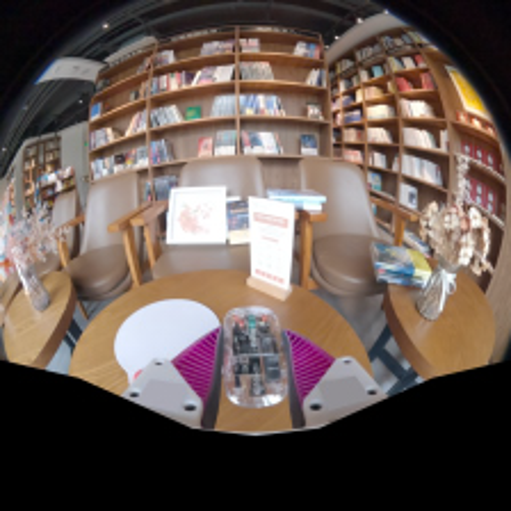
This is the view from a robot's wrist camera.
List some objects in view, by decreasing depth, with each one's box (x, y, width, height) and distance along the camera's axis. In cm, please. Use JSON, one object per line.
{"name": "book", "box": [198, 137, 14, 20], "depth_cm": 180.5}
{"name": "book", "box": [399, 182, 18, 28], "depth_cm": 174.2}
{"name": "book", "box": [301, 135, 16, 20], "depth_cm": 172.6}
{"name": "book", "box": [185, 105, 16, 16], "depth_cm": 157.7}
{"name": "brown leather chair", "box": [132, 155, 133, 123], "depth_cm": 99.0}
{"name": "white framed picture", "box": [167, 187, 59, 57], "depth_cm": 95.4}
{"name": "book", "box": [226, 201, 25, 43], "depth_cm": 95.0}
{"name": "brown leather chair", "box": [299, 160, 116, 137], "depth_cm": 80.8}
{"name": "book", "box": [267, 189, 59, 14], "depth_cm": 76.5}
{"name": "brown leather chair", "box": [59, 173, 89, 128], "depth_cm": 73.4}
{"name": "book", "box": [372, 242, 59, 41], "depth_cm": 48.3}
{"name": "white sign stand", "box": [246, 198, 48, 103], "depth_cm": 40.6}
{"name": "white round placemat", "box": [114, 299, 105, 84], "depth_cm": 36.2}

